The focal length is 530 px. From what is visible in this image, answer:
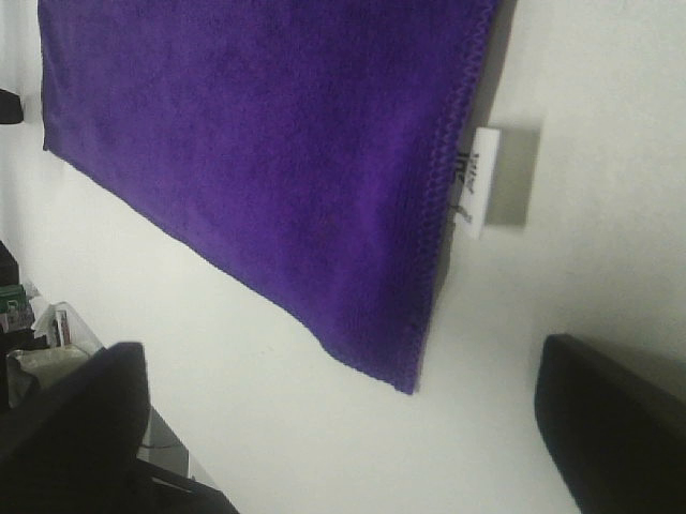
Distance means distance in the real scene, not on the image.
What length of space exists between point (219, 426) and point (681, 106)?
0.758 feet

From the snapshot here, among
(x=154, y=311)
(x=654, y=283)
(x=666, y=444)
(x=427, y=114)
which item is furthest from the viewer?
(x=154, y=311)

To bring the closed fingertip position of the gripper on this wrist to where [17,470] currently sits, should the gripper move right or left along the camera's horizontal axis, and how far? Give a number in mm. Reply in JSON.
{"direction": "left", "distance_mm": 44}

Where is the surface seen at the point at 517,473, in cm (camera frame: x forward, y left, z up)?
(13.9, -4.5, -6.1)

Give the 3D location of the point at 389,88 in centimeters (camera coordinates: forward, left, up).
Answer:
(15.0, -1.3, 4.2)

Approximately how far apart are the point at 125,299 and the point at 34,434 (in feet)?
0.85

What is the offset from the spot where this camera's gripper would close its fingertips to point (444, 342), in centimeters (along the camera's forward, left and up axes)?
(2.7, -2.7, 0.3)

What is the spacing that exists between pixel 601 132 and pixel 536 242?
0.03 m

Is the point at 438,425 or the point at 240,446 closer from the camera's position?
the point at 438,425

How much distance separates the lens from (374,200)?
0.16 metres

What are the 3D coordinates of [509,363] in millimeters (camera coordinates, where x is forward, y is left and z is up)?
(132, -41, -31)

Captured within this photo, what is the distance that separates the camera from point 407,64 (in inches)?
5.65

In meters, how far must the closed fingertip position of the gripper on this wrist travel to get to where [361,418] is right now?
0.07

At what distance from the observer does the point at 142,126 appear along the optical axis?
10.86 inches

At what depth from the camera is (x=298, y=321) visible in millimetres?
199

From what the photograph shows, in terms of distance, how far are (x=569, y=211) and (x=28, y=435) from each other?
0.11m

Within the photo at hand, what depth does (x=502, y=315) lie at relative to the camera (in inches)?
5.15

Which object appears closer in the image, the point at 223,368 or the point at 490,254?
the point at 490,254

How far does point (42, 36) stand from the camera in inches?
14.65

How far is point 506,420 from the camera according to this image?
0.451ft

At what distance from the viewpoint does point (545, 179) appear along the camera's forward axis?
12.0 centimetres

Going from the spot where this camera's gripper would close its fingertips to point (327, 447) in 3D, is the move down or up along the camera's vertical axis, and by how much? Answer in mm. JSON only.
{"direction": "down", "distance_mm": 45}

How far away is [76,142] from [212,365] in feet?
0.62

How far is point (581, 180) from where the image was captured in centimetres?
11.4

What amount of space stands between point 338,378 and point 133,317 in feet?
0.59

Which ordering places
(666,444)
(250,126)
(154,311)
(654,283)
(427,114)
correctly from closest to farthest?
(666,444) < (654,283) < (427,114) < (250,126) < (154,311)

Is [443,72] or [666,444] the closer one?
[666,444]
